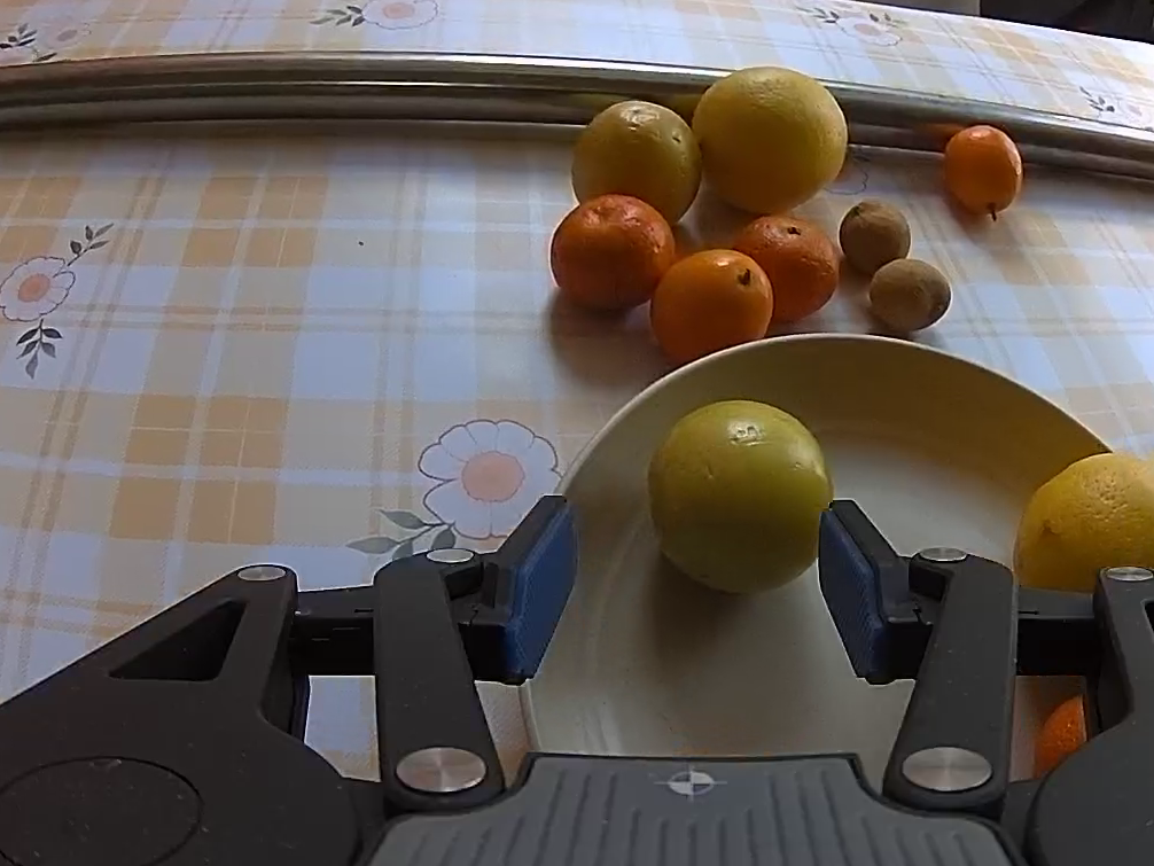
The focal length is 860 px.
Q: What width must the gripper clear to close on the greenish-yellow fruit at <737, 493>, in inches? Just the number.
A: 1.6
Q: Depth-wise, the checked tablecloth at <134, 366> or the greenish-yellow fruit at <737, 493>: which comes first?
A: greenish-yellow fruit
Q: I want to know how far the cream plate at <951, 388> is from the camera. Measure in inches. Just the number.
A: 10.3
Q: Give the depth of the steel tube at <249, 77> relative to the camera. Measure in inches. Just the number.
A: 11.7
